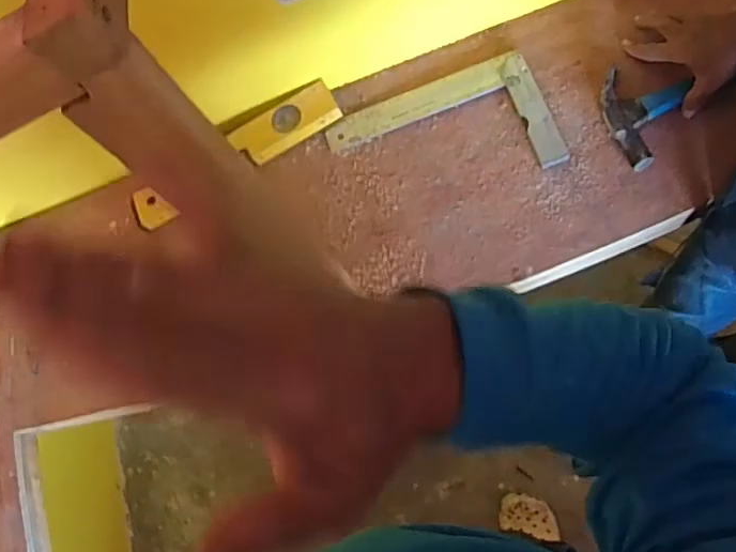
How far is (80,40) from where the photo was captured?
8.49 inches

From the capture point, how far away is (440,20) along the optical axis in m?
0.728

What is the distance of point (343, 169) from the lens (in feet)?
2.506

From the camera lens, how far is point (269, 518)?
0.180 meters

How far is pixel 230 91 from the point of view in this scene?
0.751m

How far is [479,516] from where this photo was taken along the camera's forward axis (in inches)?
50.71

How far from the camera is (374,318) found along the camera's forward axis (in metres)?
0.224

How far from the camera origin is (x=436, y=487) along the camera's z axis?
1.316m

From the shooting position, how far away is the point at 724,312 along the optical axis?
0.750 metres
